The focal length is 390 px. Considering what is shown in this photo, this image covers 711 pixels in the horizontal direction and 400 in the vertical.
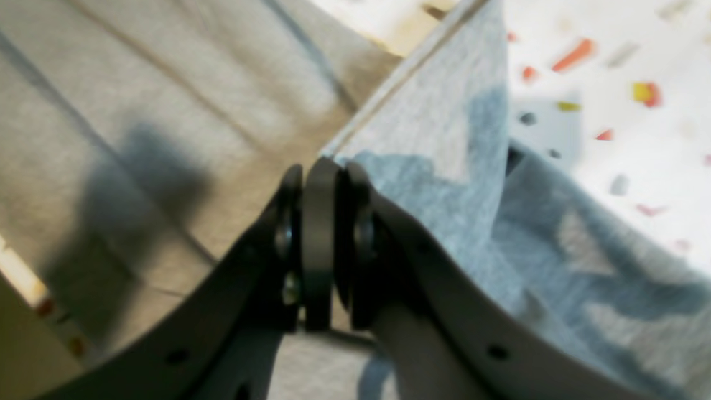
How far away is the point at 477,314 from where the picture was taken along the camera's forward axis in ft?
0.22

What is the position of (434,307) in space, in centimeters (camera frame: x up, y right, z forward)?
(-1.8, 1.3, 6.6)

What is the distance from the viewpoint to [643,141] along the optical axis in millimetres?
197

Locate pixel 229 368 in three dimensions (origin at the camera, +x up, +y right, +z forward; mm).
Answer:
(-26, -20, 60)

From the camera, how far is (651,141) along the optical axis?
197 millimetres

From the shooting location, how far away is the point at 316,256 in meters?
0.09

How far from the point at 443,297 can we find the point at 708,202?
0.20 m

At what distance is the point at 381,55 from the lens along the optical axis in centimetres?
20.0

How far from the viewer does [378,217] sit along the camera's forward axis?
9.1 centimetres

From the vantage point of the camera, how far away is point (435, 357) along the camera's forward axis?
6.6cm

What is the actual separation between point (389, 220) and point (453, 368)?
37 millimetres

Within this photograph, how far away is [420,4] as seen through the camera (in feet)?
0.66

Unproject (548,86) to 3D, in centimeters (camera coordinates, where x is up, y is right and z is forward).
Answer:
(5.6, 9.4, 19.9)

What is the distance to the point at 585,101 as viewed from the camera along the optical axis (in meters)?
0.20

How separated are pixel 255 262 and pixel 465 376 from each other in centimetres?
4.4
